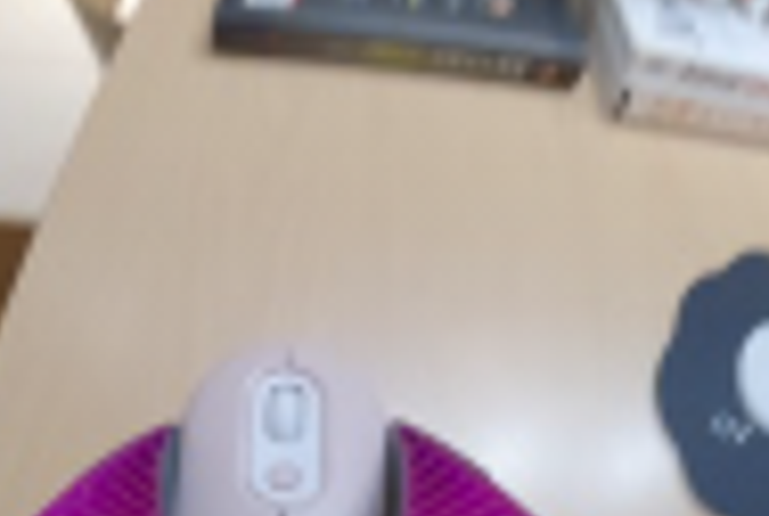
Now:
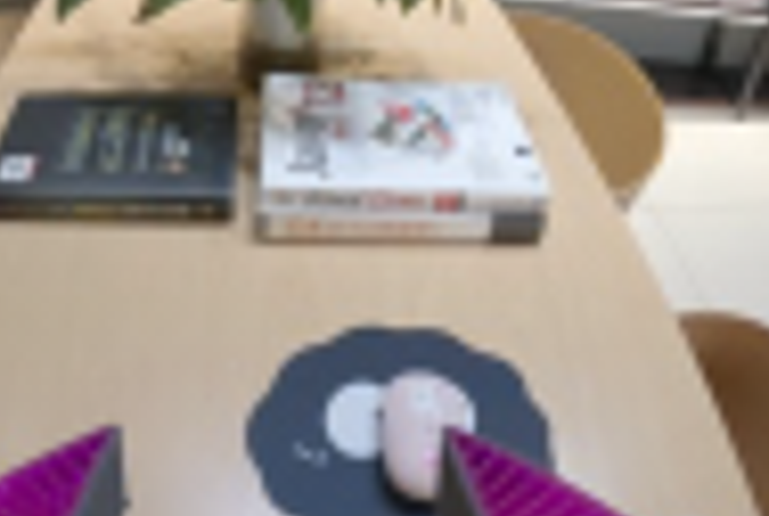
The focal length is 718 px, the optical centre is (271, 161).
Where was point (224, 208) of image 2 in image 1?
[571, 72]
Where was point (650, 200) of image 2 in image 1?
out of view
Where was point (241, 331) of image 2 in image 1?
[621, 245]
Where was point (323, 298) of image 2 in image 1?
[702, 208]
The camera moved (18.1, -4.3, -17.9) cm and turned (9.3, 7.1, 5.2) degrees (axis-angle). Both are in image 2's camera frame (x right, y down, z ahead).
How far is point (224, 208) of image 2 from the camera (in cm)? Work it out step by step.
Match in image 1: (571, 72)
Lens distortion: too large to triangulate
Estimated depth: about 64.7 cm
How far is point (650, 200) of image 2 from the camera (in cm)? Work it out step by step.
Match in image 1: out of view, so can't triangulate
Estimated depth: about 188.7 cm
